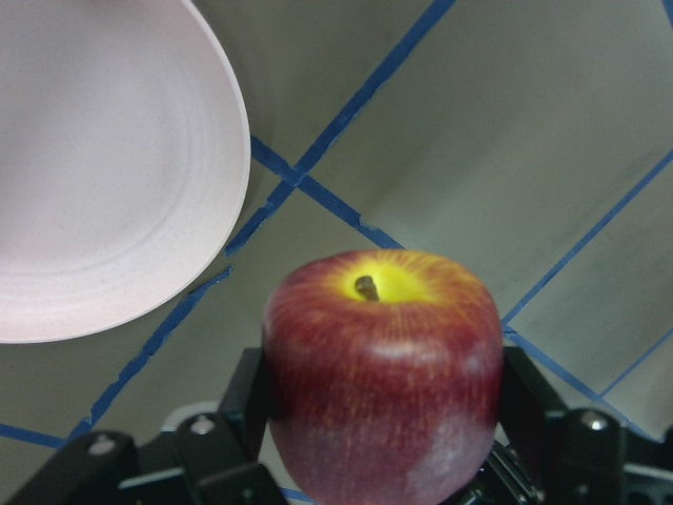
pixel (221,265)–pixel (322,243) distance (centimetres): 6.4
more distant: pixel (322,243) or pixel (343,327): pixel (322,243)
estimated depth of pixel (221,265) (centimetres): 29.6
